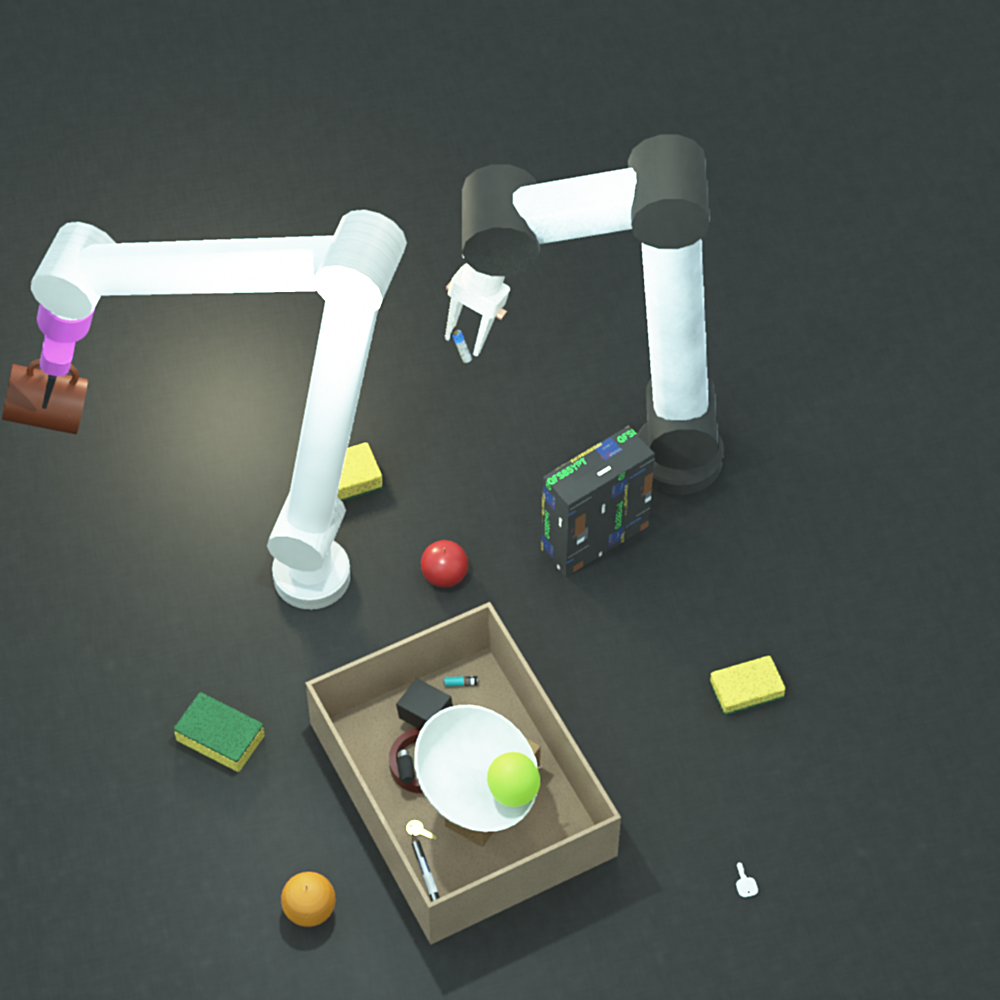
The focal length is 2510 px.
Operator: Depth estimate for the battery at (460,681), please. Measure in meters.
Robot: 3.75 m.
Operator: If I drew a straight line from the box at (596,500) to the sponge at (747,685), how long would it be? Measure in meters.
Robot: 0.36 m.
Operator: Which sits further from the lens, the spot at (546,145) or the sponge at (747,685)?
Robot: The spot at (546,145).
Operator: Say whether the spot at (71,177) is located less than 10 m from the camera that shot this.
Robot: Yes.
